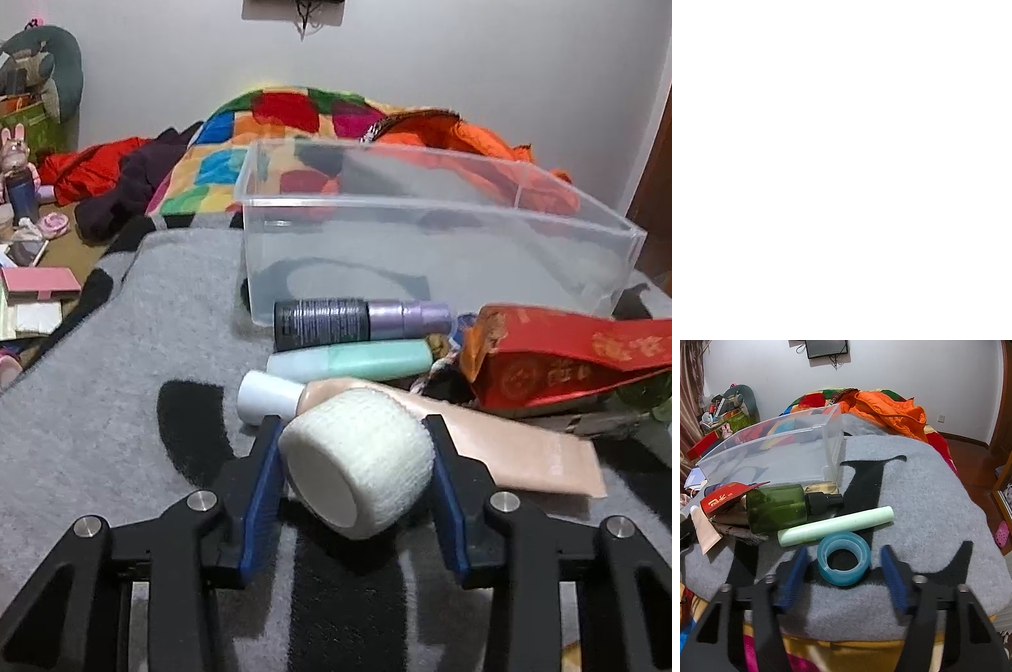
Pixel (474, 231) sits 0.193 meters from the camera.
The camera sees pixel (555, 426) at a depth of 0.149 meters.
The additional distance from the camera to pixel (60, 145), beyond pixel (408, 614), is 1.224 meters.
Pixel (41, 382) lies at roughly 0.159 meters from the camera.
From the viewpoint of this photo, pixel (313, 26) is 1.291 meters away.
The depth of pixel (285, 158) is 0.298 meters.
